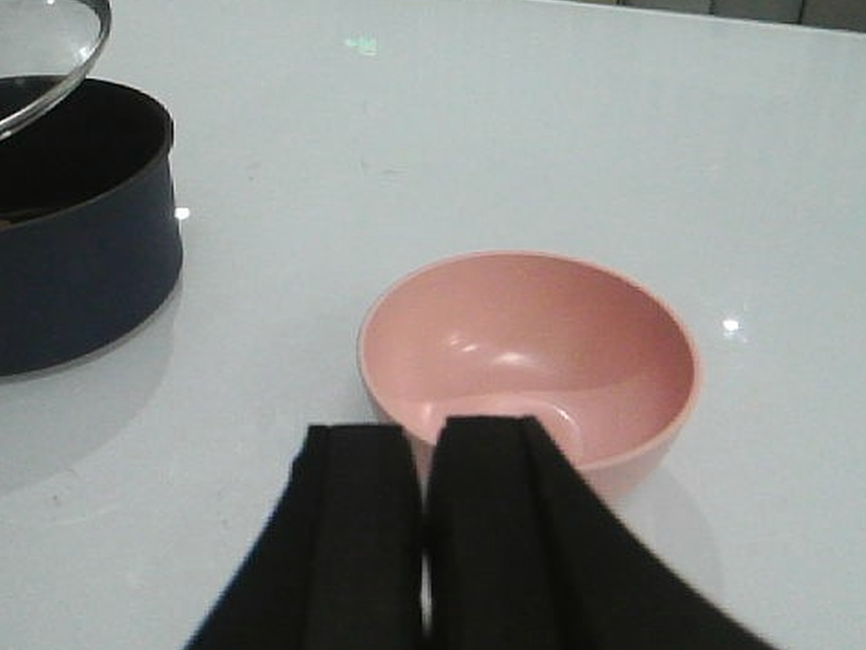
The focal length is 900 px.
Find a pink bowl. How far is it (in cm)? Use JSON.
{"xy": [543, 336], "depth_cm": 41.3}
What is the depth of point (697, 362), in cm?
34.7
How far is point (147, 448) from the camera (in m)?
0.392
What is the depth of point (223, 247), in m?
0.521
